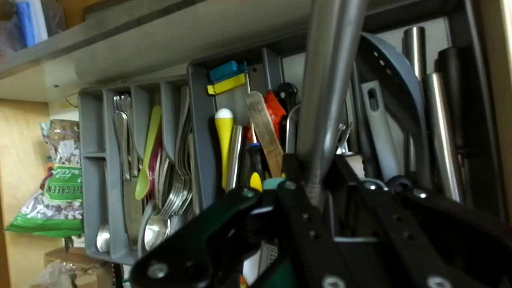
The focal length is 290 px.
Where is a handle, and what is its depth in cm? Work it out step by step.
Pixel: (120, 116)
Edge pixels: (120, 111), (123, 179)
Span in the image = sqrt((123 - 120)^2 + (179 - 111)^2) = 68 px
Physical span: about 12.0 cm
Depth = focal length * physical span / span in the image = 290 * 12.0 / 68 = 51.2 cm
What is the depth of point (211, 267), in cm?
8.6
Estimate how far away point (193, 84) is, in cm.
41.3
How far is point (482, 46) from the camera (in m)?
0.282
